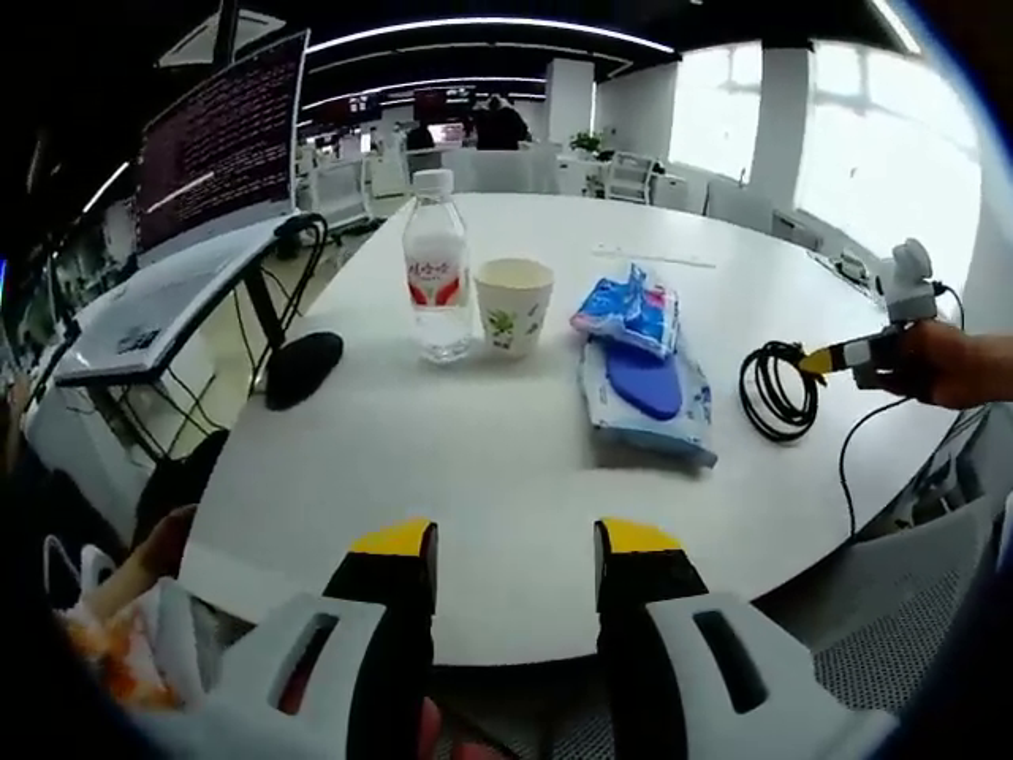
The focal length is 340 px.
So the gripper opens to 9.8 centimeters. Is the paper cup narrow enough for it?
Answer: yes
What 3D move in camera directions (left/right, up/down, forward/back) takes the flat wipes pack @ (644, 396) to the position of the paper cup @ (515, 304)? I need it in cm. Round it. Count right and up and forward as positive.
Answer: [-11, +8, +0]
